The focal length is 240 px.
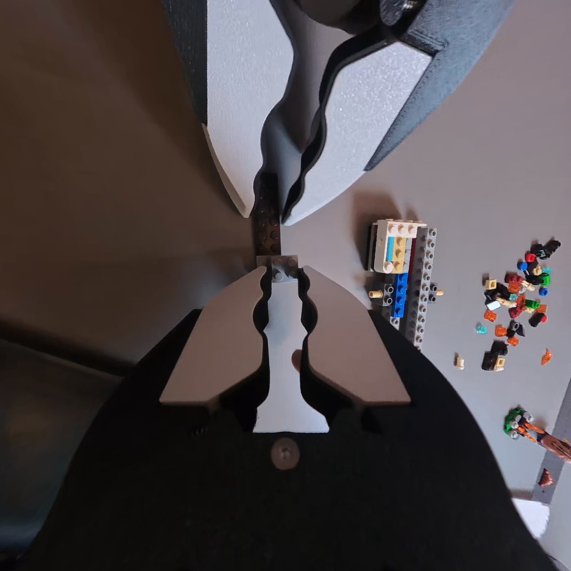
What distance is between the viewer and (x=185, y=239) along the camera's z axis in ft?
0.457

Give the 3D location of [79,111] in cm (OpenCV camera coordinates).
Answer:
(-10.0, -8.4, 11.6)

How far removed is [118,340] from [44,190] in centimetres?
8.4

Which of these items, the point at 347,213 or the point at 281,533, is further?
the point at 347,213

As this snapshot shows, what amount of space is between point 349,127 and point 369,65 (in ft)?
0.060

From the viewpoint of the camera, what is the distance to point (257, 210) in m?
0.145

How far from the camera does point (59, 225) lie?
12.1cm

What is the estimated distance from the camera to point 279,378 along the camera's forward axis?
170 mm

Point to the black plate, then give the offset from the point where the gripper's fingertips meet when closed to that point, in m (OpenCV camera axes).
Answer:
(268, 228), offset (-0.010, -0.027, 0.004)

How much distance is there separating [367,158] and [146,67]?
121mm

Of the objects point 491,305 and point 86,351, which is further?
point 491,305

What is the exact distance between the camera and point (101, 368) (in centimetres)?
13.7

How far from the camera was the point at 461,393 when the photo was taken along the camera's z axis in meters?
0.227

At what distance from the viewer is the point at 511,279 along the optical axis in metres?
0.217

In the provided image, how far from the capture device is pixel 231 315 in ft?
0.302

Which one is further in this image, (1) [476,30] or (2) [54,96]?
(2) [54,96]

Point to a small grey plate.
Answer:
(282,271)

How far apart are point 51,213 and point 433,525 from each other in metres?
0.180

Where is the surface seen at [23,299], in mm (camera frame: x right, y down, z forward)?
(-133, 7, 122)
